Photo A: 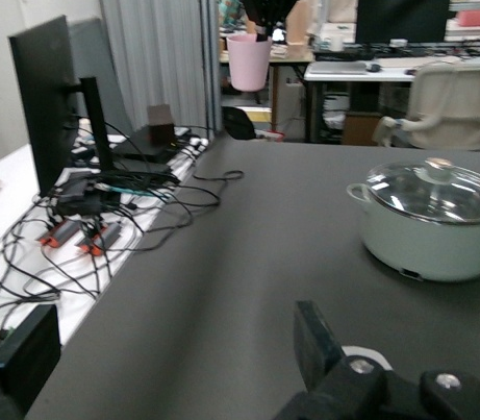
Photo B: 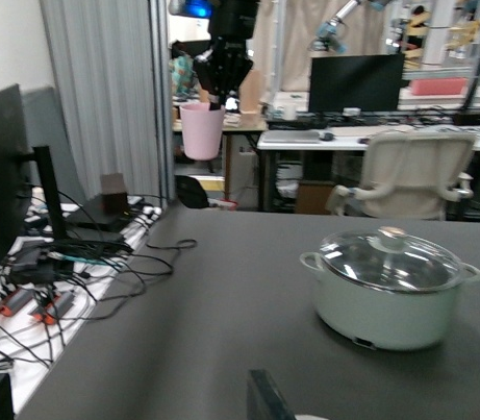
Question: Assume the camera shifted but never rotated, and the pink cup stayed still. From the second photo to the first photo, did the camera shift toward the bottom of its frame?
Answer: Yes.

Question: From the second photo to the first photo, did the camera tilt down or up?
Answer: Down.

